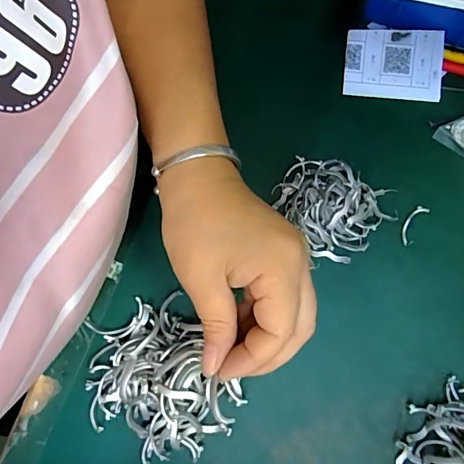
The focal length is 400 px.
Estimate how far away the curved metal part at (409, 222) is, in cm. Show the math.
Edge pixels: (426, 207), (402, 244)
True size ~ 3.2 cm
Size in pixels = sqrt((426 - 402)**2 + (244 - 207)**2) = 44 px
Distance from the camera = focal length * true size / size in pixels = 400 * 3.2 / 44 = 29.1 cm
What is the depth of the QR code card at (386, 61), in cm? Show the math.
Edge pixels: (343, 65), (442, 65)
True size ~ 7.9 cm
Size in pixels = 442 - 343 = 99 px
Distance from the camera = focal length * true size / size in pixels = 400 * 7.9 / 99 = 31.9 cm
